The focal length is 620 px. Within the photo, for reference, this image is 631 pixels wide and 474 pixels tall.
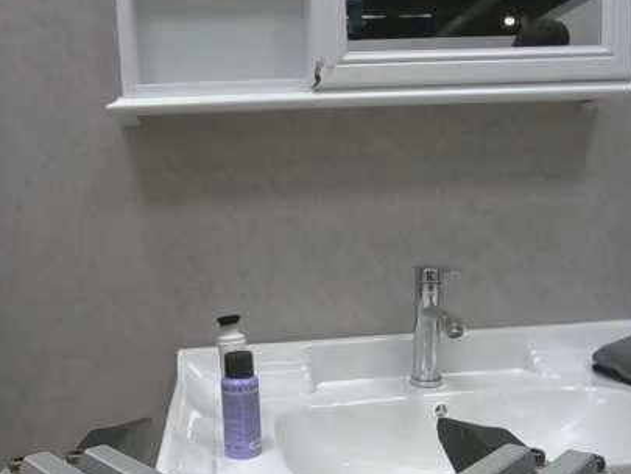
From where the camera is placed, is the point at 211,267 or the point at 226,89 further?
the point at 211,267

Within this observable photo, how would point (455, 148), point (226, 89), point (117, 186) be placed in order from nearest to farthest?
point (226, 89) < point (117, 186) < point (455, 148)

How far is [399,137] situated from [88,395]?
673mm

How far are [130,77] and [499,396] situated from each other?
0.729 m

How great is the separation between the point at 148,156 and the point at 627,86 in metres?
0.739

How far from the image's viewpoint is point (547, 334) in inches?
42.03

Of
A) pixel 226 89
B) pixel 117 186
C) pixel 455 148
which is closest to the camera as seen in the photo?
pixel 226 89

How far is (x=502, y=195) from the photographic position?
3.512 ft

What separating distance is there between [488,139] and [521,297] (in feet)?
0.903

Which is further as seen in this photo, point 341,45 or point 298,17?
point 298,17

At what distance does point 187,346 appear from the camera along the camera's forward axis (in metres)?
1.000

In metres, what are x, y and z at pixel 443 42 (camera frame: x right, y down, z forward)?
(0.191, -0.292, 0.969)

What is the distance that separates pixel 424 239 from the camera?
1.053 metres

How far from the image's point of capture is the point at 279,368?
0.975 metres

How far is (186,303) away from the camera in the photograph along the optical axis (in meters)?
0.997

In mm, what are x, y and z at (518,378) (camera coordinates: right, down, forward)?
(330, 232, 1014)

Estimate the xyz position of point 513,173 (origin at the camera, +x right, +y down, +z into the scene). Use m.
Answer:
(0.331, -0.104, 1.071)

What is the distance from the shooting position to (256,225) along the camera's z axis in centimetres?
101.0

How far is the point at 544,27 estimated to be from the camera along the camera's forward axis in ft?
3.243

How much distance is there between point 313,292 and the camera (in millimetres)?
1028

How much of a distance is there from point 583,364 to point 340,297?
0.416 meters

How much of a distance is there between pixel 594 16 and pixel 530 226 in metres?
0.333
